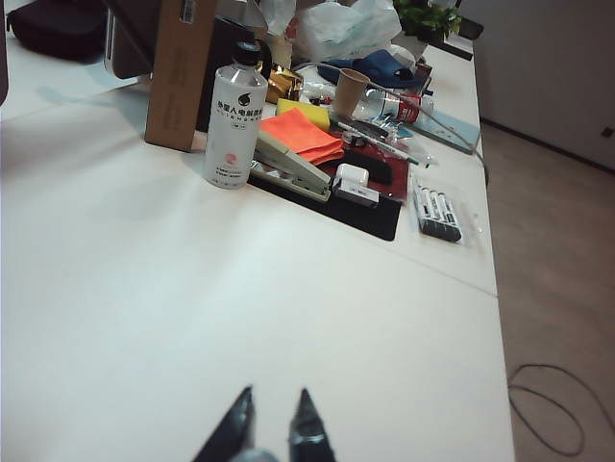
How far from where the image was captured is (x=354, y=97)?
1016mm

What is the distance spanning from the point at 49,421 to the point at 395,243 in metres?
0.469

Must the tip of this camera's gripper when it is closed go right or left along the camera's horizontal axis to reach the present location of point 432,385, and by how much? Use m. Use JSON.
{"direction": "right", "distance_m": 0.126}

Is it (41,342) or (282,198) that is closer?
(41,342)

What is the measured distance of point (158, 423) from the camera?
32.6 centimetres

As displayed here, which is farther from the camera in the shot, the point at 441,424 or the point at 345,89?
the point at 345,89

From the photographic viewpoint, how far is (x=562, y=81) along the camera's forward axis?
4.202m

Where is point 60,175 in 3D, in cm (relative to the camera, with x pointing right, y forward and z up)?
(-30.8, 52.9, 6.8)

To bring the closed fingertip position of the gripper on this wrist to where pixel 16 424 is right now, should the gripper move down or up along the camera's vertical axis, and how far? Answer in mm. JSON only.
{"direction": "down", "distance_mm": 93}

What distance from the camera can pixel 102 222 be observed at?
48.4 cm

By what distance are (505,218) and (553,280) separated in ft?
1.946

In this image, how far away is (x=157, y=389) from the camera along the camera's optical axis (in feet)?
1.137

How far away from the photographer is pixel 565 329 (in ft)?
6.594

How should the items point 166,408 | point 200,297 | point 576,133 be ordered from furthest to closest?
point 576,133 → point 200,297 → point 166,408

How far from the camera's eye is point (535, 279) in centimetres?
231.3

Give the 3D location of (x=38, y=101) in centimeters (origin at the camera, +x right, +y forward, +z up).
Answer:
(-41.4, 65.4, 19.5)

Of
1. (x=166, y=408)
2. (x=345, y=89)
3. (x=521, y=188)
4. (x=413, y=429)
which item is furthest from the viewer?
(x=521, y=188)

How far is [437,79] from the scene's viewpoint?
1821 mm

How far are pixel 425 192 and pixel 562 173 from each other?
3.971 m

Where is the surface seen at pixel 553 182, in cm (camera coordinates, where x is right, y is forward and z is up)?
(206.5, 382.0, 43.4)

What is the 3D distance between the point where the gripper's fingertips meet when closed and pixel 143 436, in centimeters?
27.1

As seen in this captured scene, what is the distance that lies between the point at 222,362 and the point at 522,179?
146.91 inches

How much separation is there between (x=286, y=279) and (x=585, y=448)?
150.8 cm

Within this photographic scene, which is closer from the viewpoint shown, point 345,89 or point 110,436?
point 110,436

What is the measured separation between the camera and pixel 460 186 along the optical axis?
0.900m

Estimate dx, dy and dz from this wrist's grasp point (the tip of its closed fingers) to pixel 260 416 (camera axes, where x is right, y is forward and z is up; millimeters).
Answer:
(-35, 260, -111)

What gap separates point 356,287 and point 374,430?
0.604 ft
